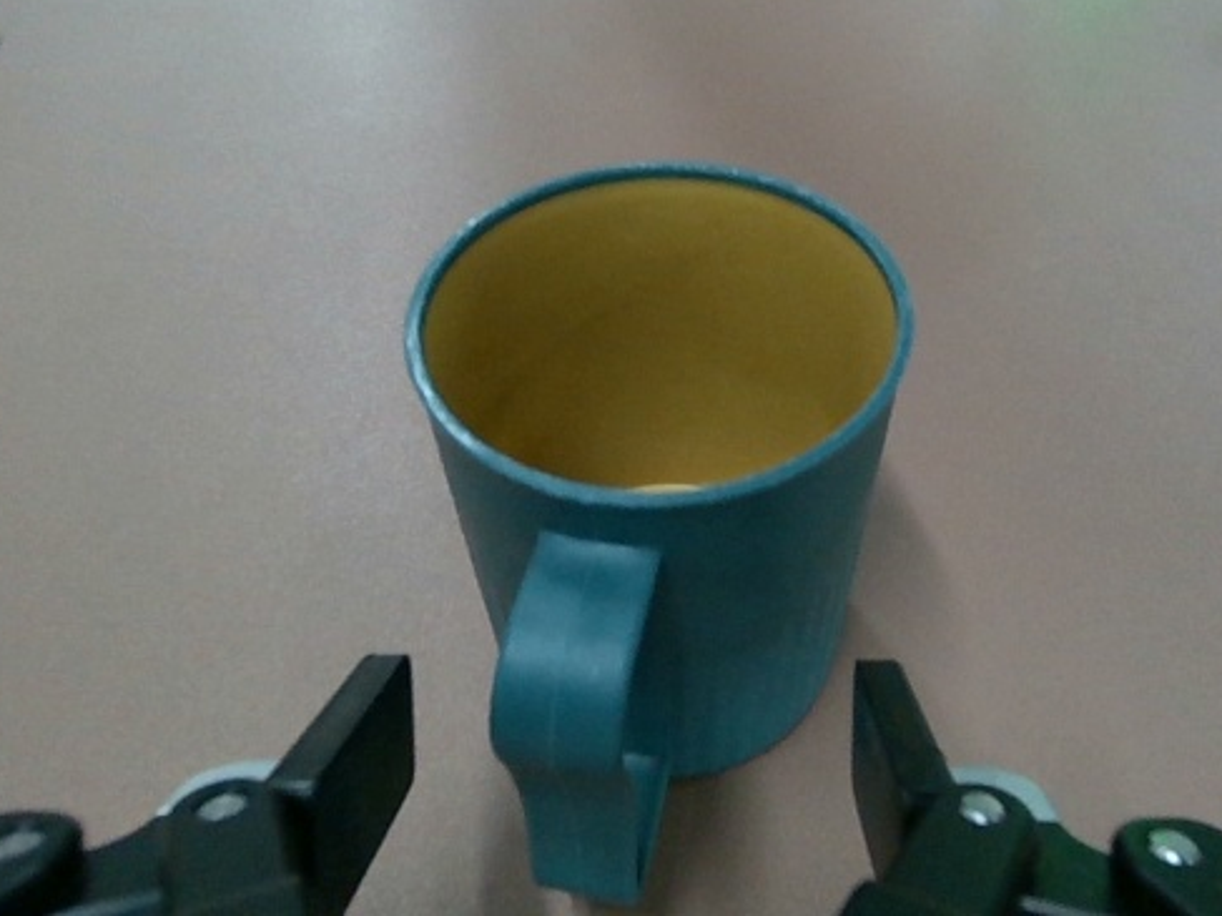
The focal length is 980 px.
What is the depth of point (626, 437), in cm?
21.9
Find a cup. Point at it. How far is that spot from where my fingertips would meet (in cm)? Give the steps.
Where the fingertips would meet: at (631, 692), depth ≈ 16.4 cm
Cup: at (661, 350), depth ≈ 20.6 cm
Ahead = object depth - fingertip depth = 20.6 - 16.4 = 4.2 cm
Right of the fingertips ≈ 0.4 cm
Down from the fingertips ≈ -5.7 cm
Straight-line distance = √(ahead² + right² + down²) = √(4.2² + 0.4² + (-5.7)²) = 7.1 cm
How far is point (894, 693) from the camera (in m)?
0.140
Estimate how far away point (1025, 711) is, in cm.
20.6
